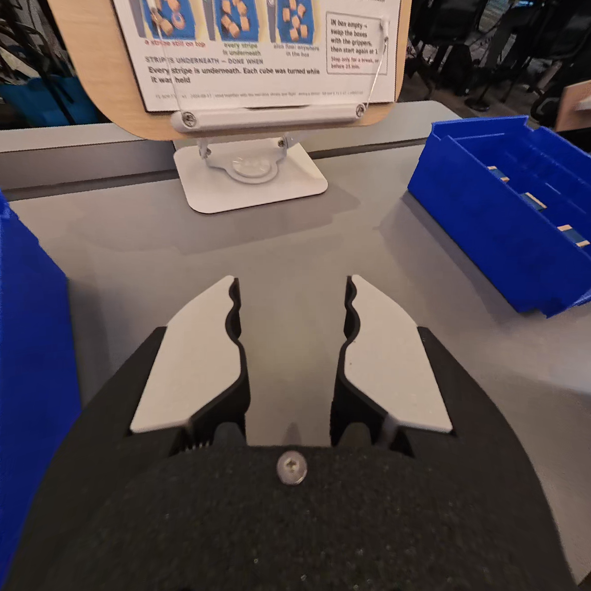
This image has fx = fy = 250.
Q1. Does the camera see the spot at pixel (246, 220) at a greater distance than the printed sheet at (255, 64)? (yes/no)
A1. Yes.

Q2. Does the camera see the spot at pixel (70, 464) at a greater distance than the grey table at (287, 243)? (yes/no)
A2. No.

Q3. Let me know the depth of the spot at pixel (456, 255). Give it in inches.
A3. 14.6in.

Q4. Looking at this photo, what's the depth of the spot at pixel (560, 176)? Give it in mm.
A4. 391mm.

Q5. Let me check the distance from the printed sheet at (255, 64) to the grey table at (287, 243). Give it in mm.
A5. 187mm.

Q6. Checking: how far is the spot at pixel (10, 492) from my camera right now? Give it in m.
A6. 0.118m.

